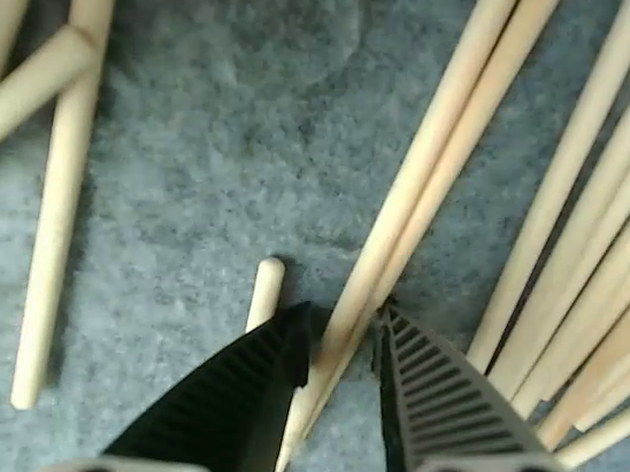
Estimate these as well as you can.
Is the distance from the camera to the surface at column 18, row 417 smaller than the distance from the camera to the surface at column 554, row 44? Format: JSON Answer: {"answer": false}
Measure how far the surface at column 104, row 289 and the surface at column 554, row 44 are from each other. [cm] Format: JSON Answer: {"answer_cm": 9.7}
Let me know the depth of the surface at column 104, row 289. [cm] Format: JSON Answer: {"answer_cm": 10.8}
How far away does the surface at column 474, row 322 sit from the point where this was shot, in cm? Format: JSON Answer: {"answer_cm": 11.9}
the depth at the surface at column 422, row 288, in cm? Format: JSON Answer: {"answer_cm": 11.4}
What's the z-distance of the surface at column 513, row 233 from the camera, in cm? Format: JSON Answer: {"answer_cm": 10.8}
